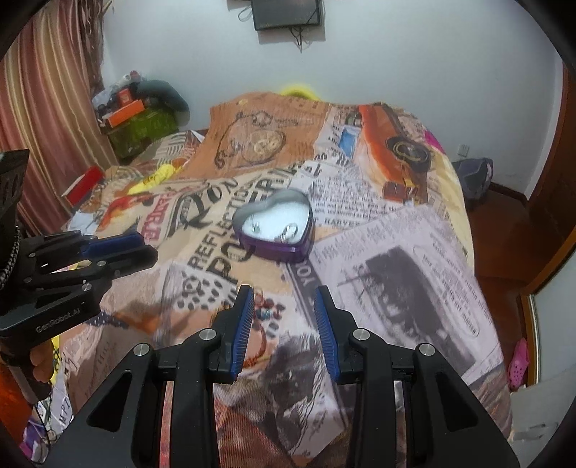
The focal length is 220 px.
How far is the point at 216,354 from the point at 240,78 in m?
1.62

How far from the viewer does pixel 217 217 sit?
1.046 ft

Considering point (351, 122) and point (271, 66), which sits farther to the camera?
point (271, 66)

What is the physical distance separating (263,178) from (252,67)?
4.229 ft

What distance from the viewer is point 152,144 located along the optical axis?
3.428 ft

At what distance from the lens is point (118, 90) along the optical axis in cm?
99.8

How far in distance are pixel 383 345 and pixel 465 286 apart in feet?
0.68

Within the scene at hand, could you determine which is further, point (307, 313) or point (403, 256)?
point (403, 256)

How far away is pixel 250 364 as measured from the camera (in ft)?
0.54

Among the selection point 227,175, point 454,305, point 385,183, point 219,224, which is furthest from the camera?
point 227,175

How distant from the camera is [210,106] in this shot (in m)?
1.41

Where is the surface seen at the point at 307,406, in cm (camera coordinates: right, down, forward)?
(2.0, 12.7, 13.2)

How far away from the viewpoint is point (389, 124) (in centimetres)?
58.2

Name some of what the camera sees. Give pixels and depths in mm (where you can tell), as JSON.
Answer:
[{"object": "screen", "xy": [286, 13]}, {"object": "beaded bracelet", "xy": [266, 309]}, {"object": "newspaper-print blanket", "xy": [396, 252], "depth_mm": 238}, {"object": "open purple heart-shaped box", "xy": [275, 228], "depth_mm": 258}, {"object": "curtain", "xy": [47, 119]}]

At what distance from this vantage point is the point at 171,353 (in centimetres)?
6.6

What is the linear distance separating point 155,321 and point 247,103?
2.249 feet

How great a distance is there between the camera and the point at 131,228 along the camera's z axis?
1.076 ft

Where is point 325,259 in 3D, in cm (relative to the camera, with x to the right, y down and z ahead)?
(5.0, 2.4, 24.7)
